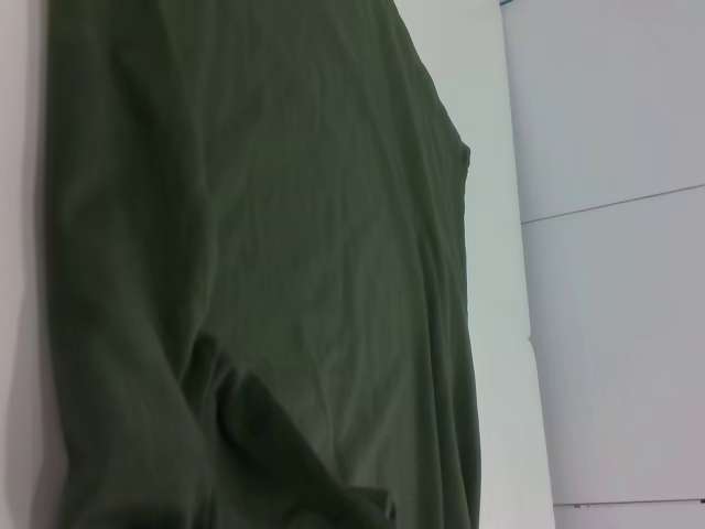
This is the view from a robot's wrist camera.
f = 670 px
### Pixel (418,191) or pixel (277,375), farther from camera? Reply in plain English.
Pixel (418,191), I'd say.

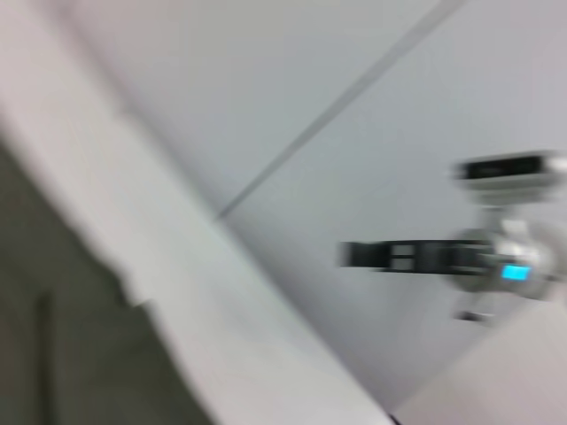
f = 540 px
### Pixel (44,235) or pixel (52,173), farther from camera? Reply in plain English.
Pixel (52,173), I'd say.

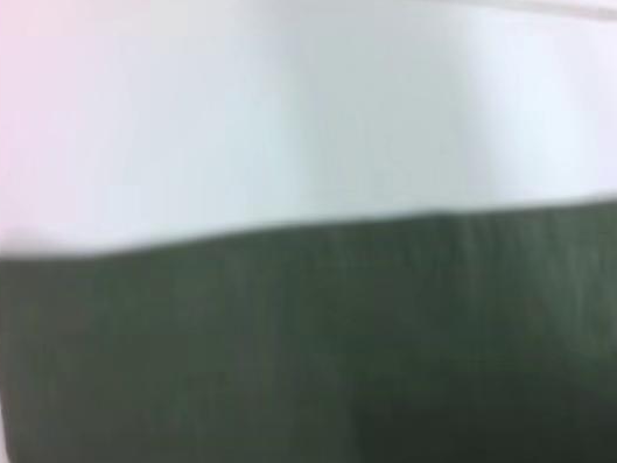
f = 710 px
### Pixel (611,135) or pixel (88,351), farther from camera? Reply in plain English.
Pixel (611,135), I'd say.

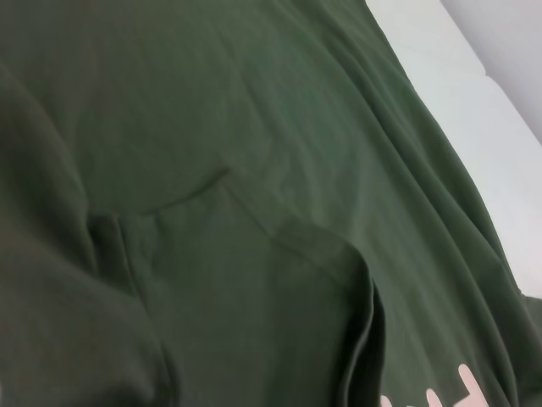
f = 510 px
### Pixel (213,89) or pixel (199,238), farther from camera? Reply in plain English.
Pixel (213,89), I'd say.

